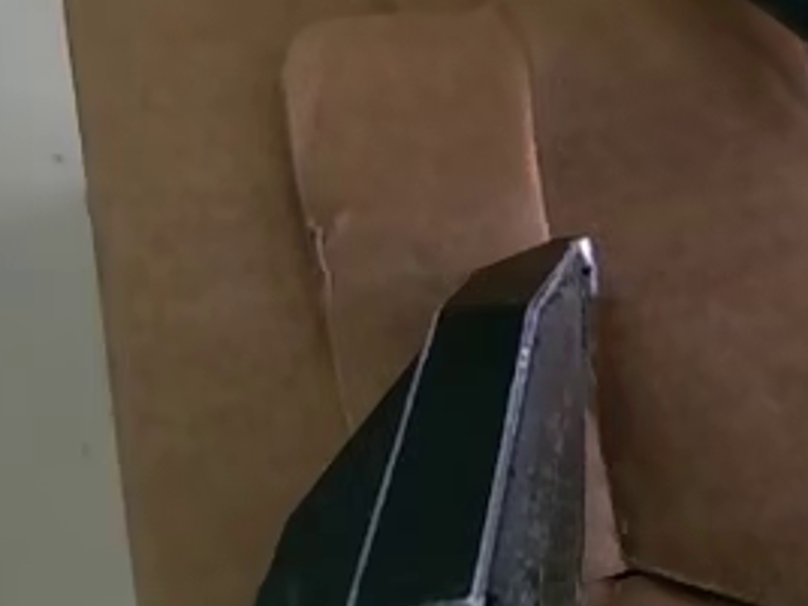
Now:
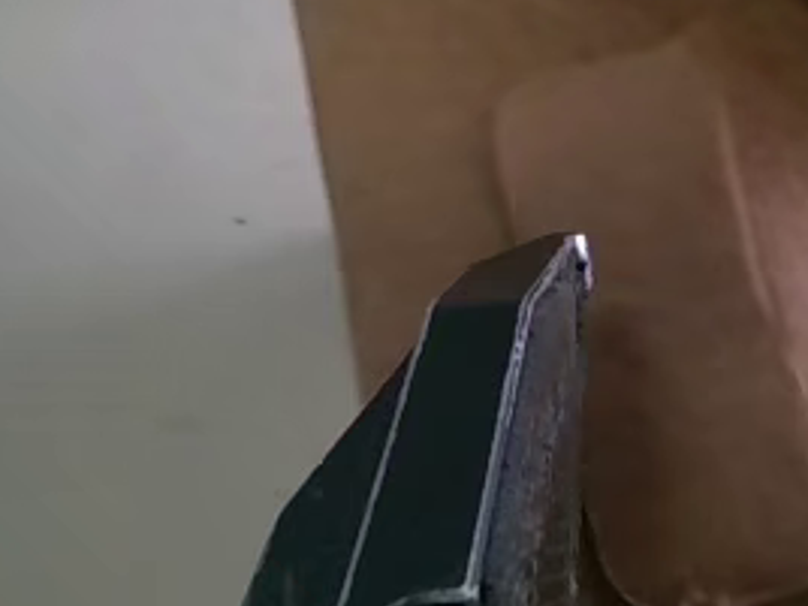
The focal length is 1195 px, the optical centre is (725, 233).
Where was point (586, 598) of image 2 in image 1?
hidden
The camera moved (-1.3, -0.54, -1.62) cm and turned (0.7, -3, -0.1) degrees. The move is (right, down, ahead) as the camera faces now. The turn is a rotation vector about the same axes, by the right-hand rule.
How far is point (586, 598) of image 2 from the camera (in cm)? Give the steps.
Match in image 1: hidden, so can't triangulate
Estimated depth: about 9.5 cm
